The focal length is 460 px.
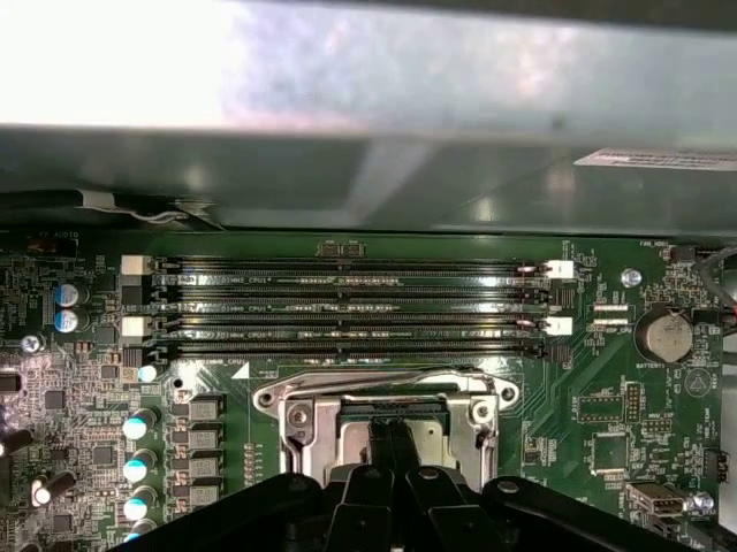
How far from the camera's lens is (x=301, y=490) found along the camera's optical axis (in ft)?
0.344

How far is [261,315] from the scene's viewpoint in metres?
0.172

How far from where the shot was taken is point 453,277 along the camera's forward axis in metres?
0.179

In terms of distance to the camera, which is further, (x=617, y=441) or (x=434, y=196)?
(x=617, y=441)

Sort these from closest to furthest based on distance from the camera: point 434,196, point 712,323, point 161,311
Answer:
point 434,196 < point 161,311 < point 712,323

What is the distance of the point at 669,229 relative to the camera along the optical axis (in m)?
0.166

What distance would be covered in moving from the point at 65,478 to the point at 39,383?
0.036m

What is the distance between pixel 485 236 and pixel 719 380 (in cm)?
12.2

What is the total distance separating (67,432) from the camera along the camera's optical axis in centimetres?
16.7

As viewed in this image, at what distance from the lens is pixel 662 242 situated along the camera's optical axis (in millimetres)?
184

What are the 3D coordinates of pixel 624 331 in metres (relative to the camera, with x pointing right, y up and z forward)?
(0.108, -0.020, 0.189)

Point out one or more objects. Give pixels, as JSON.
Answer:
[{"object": "case wall", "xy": [369, 138]}]

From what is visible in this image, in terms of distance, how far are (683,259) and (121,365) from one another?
22.9cm

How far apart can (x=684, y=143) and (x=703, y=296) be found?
0.535 feet

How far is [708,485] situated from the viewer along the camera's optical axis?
0.195 m

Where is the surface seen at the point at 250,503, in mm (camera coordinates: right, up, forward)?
(-25, -47, 97)

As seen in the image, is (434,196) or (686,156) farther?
(434,196)

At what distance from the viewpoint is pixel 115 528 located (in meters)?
0.169
